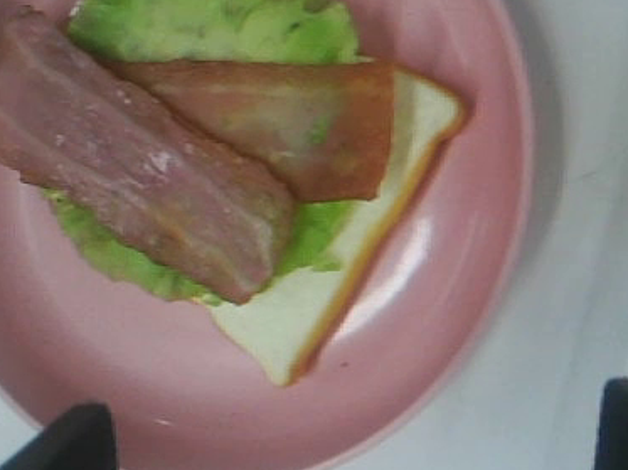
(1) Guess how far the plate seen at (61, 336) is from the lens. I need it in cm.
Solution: The plate seen at (61, 336) has a depth from the camera of 31 cm.
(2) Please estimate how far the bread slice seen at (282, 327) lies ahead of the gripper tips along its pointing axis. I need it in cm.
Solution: Projected onto the approach axis, the distance from the fingertips to the bread slice seen at (282, 327) comes to 14 cm.
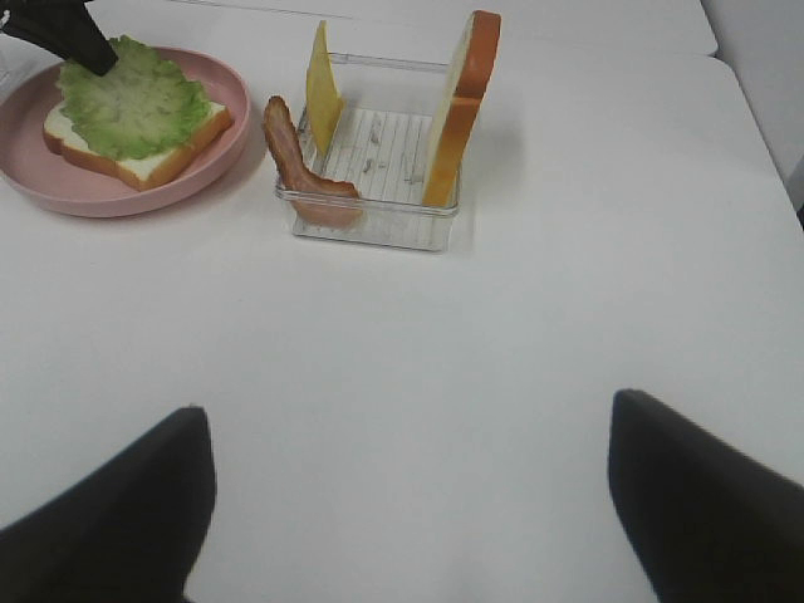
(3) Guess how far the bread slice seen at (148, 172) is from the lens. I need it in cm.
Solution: The bread slice seen at (148, 172) has a depth from the camera of 48 cm.
